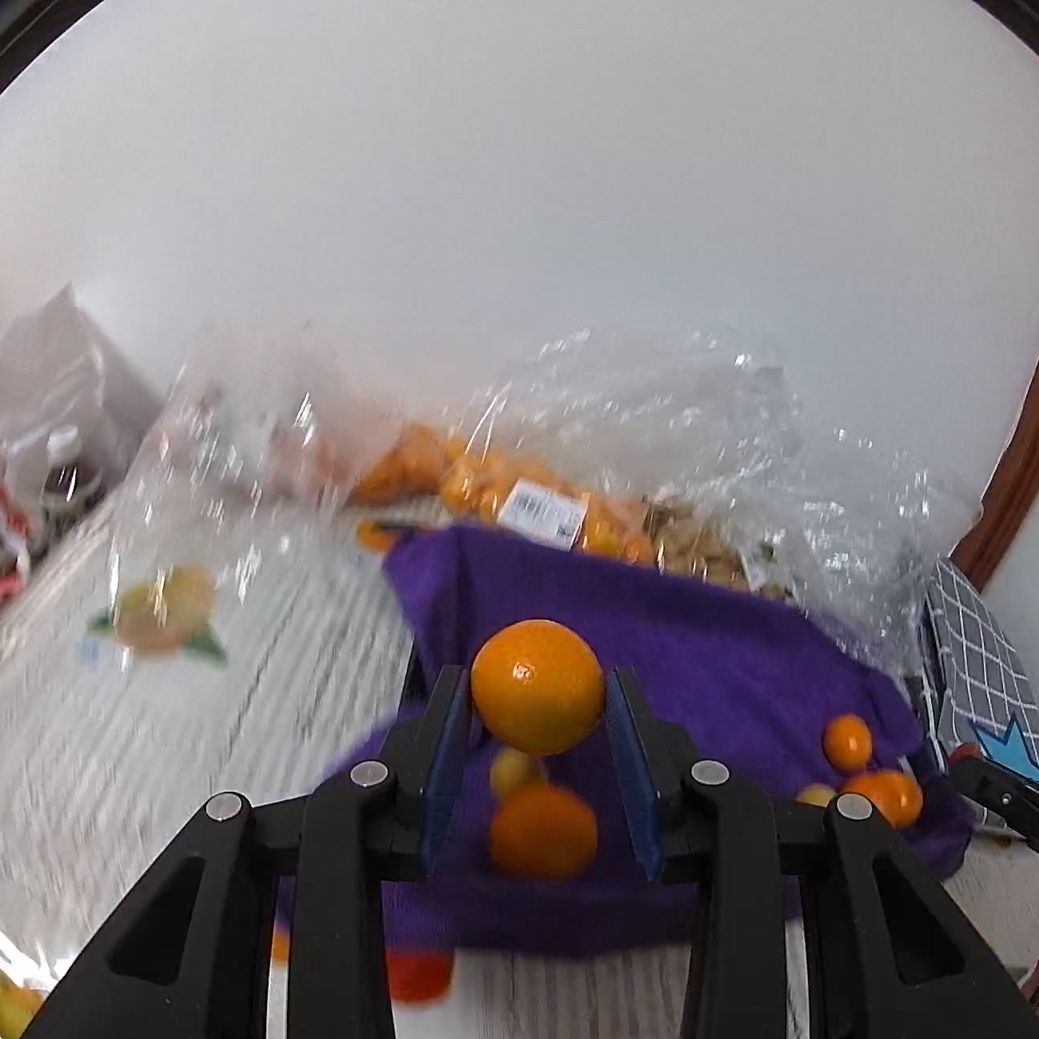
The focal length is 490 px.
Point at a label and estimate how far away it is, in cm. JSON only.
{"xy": [545, 511], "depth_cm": 35.5}
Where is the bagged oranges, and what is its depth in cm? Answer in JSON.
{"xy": [464, 479], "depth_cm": 36.0}
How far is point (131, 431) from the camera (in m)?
0.360
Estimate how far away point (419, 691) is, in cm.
19.2
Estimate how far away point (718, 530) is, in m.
0.370
